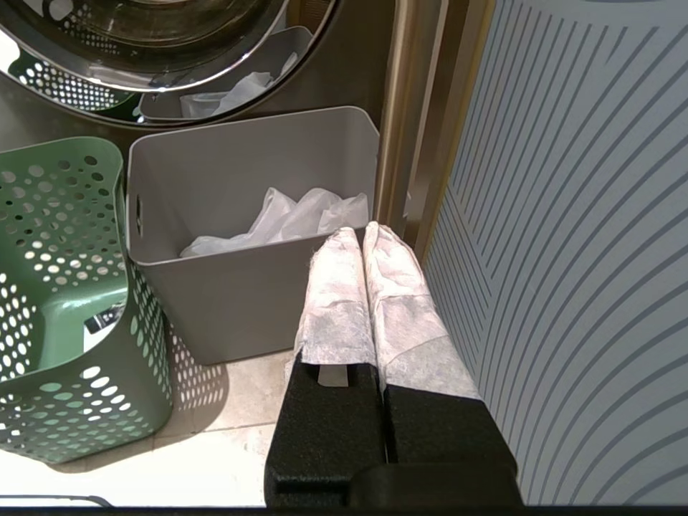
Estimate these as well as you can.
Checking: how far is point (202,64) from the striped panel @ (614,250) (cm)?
61.1 cm.
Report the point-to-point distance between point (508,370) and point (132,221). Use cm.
45.5 cm.
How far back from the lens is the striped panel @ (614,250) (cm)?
21.9 cm.
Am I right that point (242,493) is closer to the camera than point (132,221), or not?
Nope.
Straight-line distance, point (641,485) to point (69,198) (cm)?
78.8 cm.
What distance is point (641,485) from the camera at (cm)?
21.6 cm.
